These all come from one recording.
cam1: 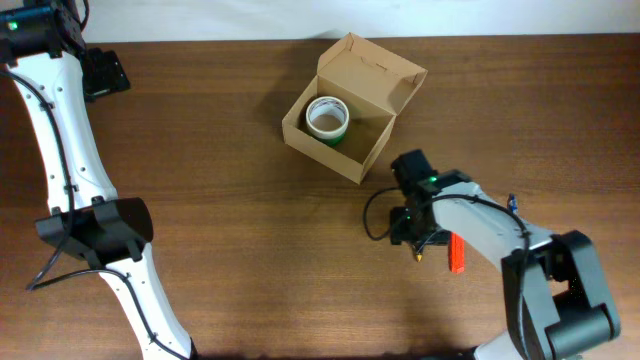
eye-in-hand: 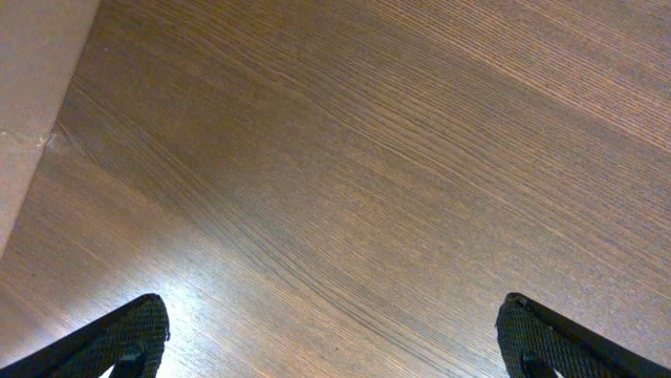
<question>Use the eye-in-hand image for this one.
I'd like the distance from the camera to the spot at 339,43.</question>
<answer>Approx. 33.4 centimeters.</answer>
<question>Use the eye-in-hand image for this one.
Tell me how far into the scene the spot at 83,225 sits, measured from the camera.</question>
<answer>Approx. 40.4 centimeters.</answer>
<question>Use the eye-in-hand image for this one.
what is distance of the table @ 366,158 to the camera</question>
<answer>Approx. 33.2 centimeters.</answer>
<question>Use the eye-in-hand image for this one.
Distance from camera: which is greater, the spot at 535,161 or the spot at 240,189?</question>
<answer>The spot at 240,189.</answer>
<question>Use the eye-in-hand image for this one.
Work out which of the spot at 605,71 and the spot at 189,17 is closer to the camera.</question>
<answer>The spot at 605,71.</answer>
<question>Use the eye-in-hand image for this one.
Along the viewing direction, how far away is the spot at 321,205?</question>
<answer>Approx. 34.3 centimeters.</answer>
